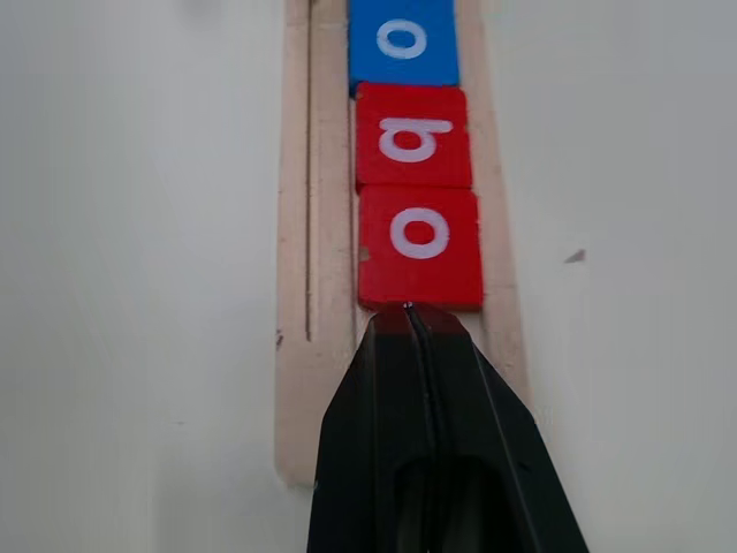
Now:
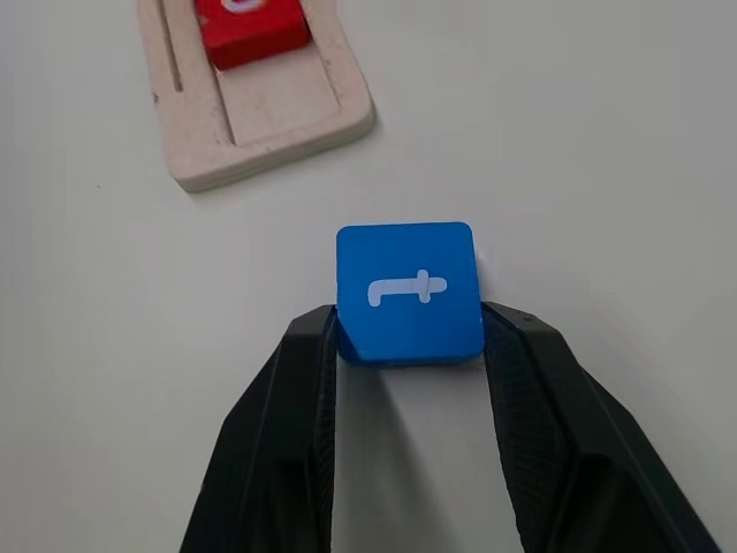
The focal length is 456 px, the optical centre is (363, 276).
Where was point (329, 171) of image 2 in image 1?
hidden
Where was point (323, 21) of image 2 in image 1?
[496, 299]
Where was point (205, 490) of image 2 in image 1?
on the gripper
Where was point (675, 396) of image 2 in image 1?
out of view
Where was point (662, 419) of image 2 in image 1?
out of view
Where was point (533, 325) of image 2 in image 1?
on the gripper
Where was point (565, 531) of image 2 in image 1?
on the gripper
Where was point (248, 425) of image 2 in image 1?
on the gripper
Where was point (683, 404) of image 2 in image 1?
out of view
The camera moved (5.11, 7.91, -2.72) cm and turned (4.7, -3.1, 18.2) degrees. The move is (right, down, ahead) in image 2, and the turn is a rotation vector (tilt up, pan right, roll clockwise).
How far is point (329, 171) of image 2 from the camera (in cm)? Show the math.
Match in image 1: hidden, so can't triangulate
Depth ~ 12.8 cm
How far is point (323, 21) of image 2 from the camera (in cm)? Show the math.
Match in image 1: (496, 299)
Lens distortion: small
Corrected for the turn = (496, 299) rotated by (-4.7, 3.1, -18.2) degrees = (530, 289)
Parallax in y = 289 - 21 = 268 px
Pixels from centre = 289 - 276 = 13 px
Depth = (focal length * move down - pixels from centre * move ahead) / parallax = (456 * 7.91 - 13 * (-2.72)) / 268 = (3606.96 - (-35.36)) / 268 = 3642.32 / 268 = 13.6 cm
